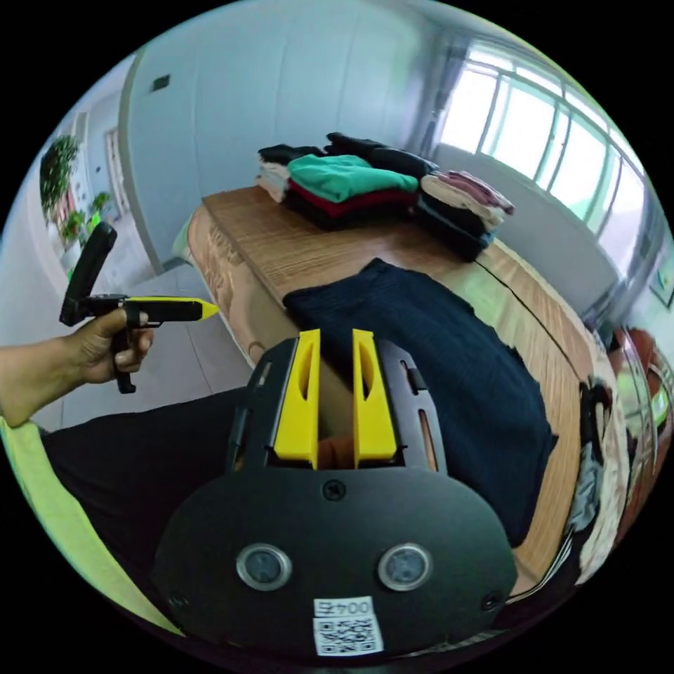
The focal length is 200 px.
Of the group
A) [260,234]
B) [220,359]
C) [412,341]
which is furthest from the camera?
[220,359]

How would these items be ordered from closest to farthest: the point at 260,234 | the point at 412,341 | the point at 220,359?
1. the point at 412,341
2. the point at 260,234
3. the point at 220,359

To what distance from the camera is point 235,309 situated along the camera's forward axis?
35.5 cm

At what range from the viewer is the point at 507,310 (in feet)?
1.434

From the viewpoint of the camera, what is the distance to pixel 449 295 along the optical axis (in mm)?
377

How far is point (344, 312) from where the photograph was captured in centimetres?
28.8

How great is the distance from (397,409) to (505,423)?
304mm

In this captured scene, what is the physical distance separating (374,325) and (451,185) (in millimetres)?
563

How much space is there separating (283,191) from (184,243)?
421mm

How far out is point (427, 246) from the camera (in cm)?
53.4

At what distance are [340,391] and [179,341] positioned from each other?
104.4 centimetres

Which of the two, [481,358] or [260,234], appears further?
[260,234]

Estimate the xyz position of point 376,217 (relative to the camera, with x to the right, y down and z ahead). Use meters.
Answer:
(0.116, -0.390, 0.533)

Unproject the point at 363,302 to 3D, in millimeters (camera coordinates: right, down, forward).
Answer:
(38, -64, 310)

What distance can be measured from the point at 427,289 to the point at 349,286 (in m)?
0.169

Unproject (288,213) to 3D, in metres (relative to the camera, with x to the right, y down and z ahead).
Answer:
(-0.153, -0.392, 0.509)

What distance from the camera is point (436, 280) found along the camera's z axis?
429 mm

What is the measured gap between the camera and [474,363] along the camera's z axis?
0.285m

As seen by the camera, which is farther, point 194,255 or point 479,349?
point 194,255

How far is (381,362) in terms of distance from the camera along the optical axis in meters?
0.093

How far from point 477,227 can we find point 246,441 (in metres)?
0.733

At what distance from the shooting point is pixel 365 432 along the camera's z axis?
0.215 ft

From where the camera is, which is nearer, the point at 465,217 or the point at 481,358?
the point at 481,358
